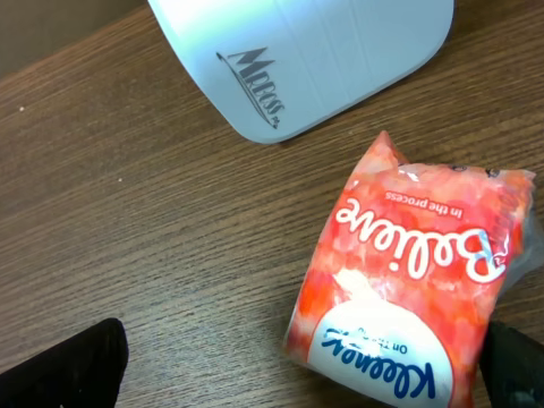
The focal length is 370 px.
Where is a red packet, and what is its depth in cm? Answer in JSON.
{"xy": [422, 243], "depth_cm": 9.1}
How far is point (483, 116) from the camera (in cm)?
13.7
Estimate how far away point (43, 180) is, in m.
0.194
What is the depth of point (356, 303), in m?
0.092
